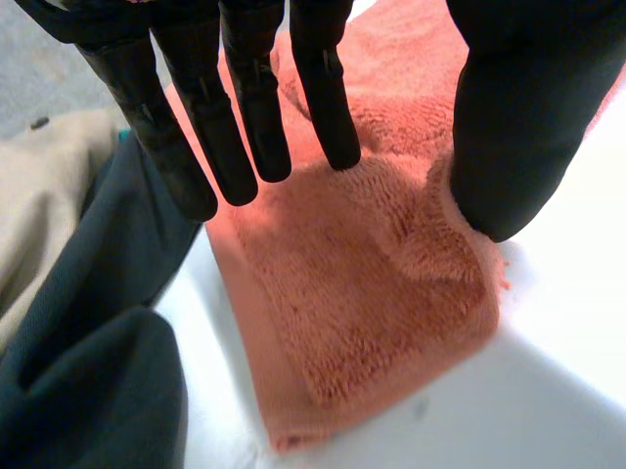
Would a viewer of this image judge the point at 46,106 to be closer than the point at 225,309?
No

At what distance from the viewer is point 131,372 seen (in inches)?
5.69

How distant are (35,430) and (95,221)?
8.4cm

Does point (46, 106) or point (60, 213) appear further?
point (46, 106)

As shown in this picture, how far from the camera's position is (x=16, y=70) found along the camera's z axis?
49.3 centimetres

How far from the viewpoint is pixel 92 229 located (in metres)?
0.16

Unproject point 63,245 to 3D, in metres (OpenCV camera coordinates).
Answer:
(-0.106, 0.003, 0.160)

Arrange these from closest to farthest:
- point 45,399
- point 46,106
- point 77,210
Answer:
point 45,399 → point 77,210 → point 46,106

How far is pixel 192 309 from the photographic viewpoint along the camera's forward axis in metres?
0.17

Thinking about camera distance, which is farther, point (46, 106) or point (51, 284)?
point (46, 106)

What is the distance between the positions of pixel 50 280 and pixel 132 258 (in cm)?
4.4

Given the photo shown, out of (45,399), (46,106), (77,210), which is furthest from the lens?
(46,106)

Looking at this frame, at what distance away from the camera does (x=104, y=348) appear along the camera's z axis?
5.72 inches

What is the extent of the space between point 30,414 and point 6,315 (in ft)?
0.14

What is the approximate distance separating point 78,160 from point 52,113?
17.00 inches

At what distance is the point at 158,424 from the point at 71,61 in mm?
562

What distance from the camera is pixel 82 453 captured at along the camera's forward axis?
12.2cm

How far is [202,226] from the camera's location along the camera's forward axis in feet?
0.76

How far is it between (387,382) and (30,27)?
61.9cm

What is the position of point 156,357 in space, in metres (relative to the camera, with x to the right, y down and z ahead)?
(-0.062, 0.047, 0.152)

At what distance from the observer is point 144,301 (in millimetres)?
185

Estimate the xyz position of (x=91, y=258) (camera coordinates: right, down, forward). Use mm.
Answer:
(-92, 9, 159)

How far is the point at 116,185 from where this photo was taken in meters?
0.19
